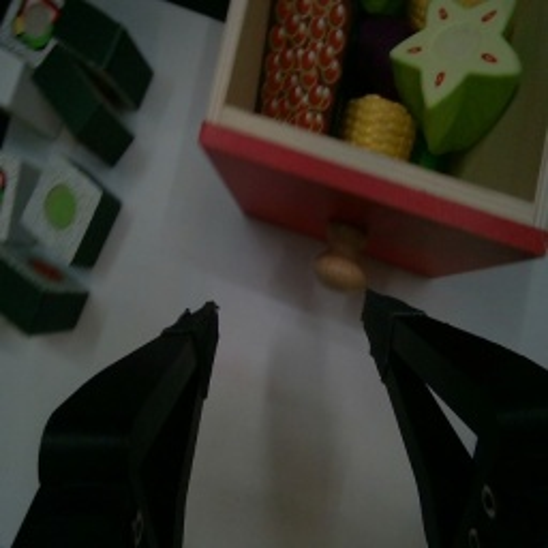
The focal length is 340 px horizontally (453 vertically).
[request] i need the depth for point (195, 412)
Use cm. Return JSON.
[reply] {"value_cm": 12}
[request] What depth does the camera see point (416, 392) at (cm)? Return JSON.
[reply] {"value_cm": 12}
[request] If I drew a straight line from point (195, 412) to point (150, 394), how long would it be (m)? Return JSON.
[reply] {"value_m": 0.04}
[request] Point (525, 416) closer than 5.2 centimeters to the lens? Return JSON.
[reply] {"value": false}
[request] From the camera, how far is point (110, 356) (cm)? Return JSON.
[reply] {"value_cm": 24}
